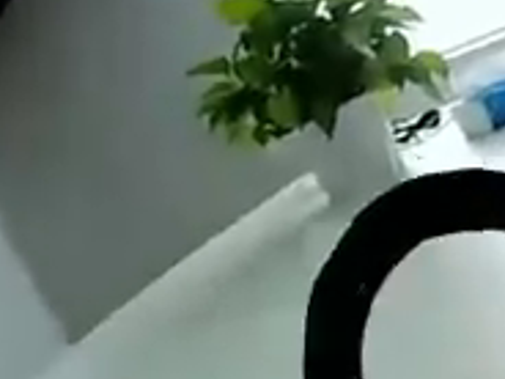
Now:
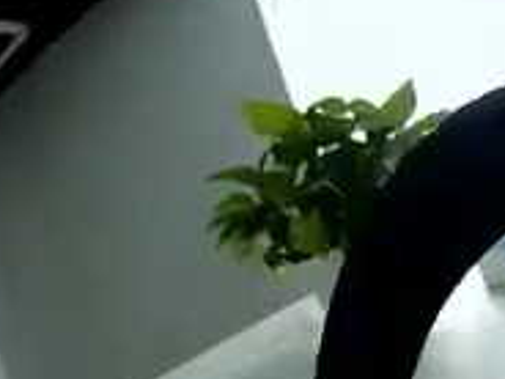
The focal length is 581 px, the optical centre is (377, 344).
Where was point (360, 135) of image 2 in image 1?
[325, 13]
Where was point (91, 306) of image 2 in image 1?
[110, 211]
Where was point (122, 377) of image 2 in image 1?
[149, 273]
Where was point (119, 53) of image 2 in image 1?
out of view
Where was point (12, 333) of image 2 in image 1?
[37, 253]
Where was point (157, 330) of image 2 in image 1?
[177, 223]
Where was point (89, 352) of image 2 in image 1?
[114, 256]
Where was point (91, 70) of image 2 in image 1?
out of view
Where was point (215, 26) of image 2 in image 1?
out of view
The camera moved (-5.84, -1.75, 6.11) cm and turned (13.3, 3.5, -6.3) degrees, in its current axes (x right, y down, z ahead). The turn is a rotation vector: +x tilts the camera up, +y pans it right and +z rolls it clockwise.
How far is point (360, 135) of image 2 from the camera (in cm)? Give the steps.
In image 1: (325, 13)
Lens distortion: too large to triangulate
Depth by eye ≈ 75.0 cm
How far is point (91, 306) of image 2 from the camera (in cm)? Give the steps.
In image 1: (110, 211)
Lens distortion: too large to triangulate
Depth by eye ≈ 277.1 cm
